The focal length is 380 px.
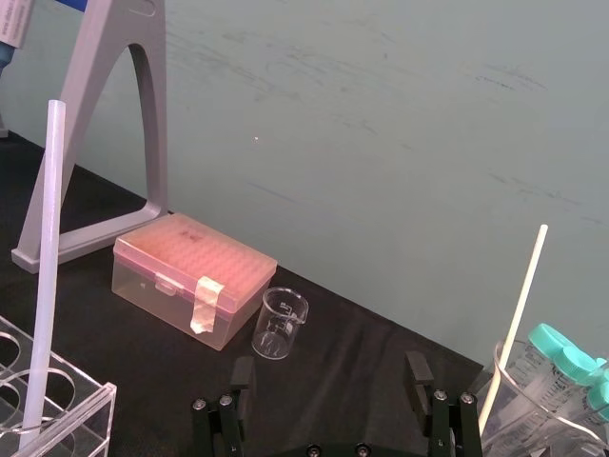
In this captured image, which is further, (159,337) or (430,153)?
(430,153)

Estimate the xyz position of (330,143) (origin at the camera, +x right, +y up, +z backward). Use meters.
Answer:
(0.039, 0.161, -0.660)

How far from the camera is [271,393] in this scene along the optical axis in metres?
0.286

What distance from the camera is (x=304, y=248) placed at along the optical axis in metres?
0.745

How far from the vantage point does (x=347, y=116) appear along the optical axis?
63.7 cm

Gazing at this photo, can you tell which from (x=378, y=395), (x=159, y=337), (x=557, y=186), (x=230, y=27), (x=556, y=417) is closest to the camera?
(x=556, y=417)

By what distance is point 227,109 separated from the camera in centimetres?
70.1

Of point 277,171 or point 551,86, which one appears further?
point 277,171

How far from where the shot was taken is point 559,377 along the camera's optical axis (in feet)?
0.811

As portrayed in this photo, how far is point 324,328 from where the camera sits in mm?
373

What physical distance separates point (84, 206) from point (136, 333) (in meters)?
0.213

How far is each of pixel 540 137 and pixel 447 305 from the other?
12.49 inches

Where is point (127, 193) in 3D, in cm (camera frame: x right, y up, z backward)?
(-23.3, 5.3, -48.2)

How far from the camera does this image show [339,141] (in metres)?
0.656

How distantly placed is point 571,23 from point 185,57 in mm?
619

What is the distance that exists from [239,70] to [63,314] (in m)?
0.527

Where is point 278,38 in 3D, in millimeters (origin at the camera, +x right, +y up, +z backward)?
(-51, 332, -632)

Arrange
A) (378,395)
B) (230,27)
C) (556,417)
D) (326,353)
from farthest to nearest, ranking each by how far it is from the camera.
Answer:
(230,27), (326,353), (378,395), (556,417)

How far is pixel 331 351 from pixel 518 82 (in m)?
0.482

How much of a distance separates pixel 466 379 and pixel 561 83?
44.4 cm

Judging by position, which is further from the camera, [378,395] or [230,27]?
[230,27]

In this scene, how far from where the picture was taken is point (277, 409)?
276 mm

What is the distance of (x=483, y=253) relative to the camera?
63.7 cm
